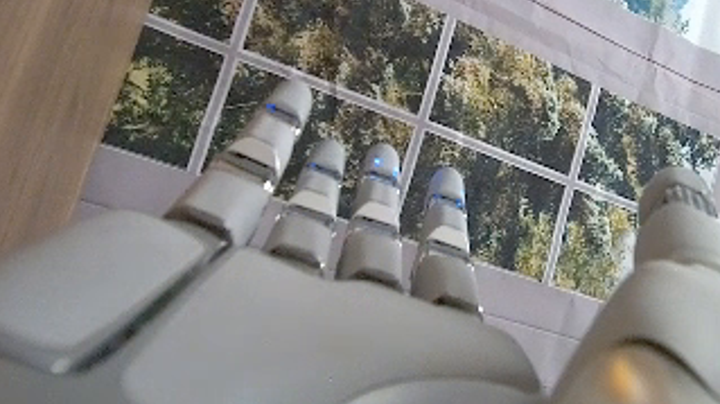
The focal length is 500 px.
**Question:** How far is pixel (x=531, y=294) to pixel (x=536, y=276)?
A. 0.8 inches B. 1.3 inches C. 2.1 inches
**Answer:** A. 0.8 inches

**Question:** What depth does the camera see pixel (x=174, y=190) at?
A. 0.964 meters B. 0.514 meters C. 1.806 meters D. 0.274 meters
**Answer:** B. 0.514 meters

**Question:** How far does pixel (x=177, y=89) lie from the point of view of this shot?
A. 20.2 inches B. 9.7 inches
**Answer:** A. 20.2 inches

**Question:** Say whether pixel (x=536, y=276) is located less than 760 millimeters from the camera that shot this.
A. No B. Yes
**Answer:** B. Yes

